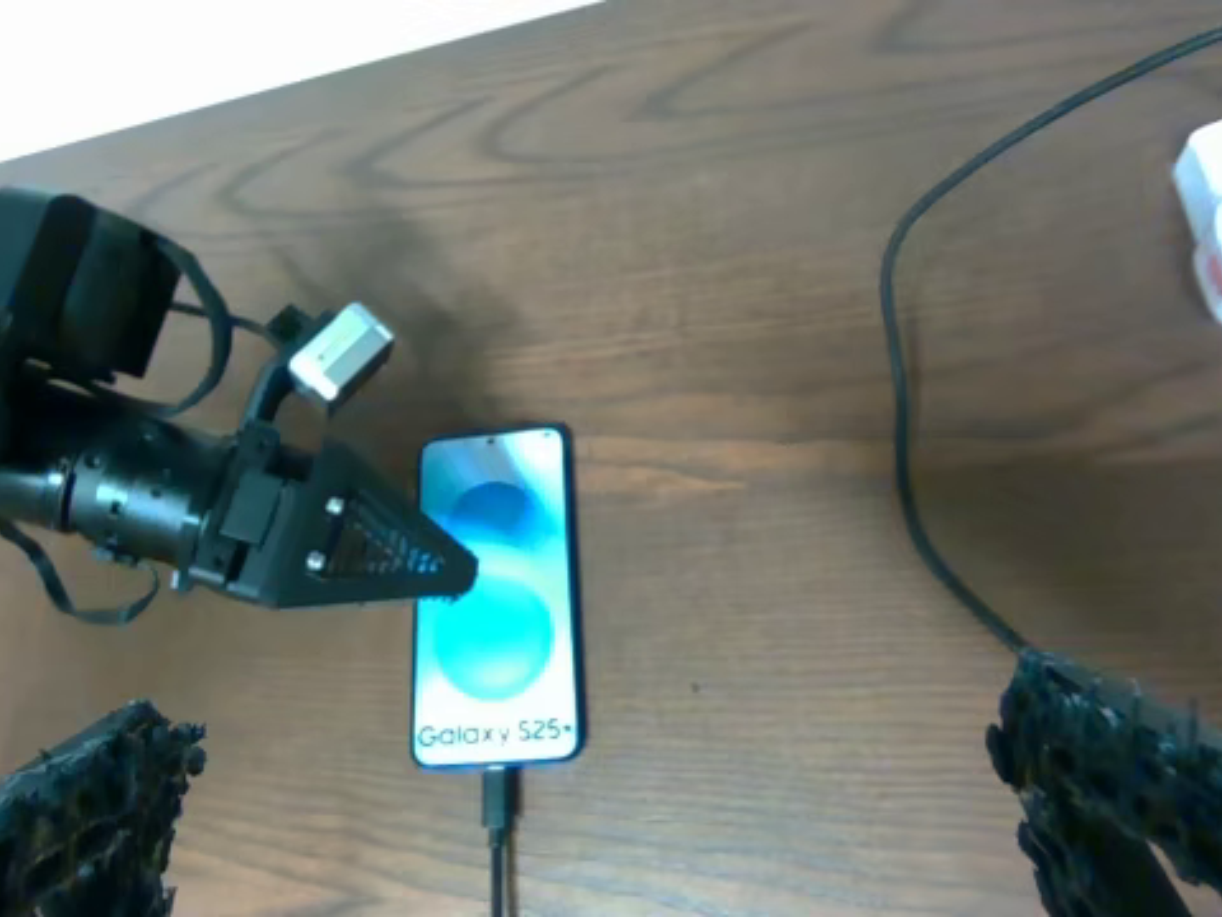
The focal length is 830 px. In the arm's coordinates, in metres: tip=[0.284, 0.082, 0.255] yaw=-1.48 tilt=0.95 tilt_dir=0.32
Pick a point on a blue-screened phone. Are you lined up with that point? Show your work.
Blue-screened phone: at (495, 635)
Where the gripper would land, going straight down: (770, 851)
Error right in the picture ≈ -0.110 m
Error up in the picture ≈ 0.089 m
Picture right, in the arm's axes = (cos(yaw), sin(yaw)) = (cos(-1.48), sin(-1.48)) = (0.091, -0.996)
Picture up, in the arm's axes = (-sin(yaw), cos(yaw)) = (0.996, 0.091)
Move = error right × picture right + error up × picture up = -0.110 × (0.091, -0.996) + 0.089 × (0.996, 0.091) = (0.079, 0.118) m
Goal = tip + move = (0.284, 0.082) + (0.079, 0.118) = (0.363, 0.200) m
Distance to move = √(0.079² + 0.118²) = 0.142 m
Lined up (within 0.02 m)? 0.142 ≥ 0.02, so no
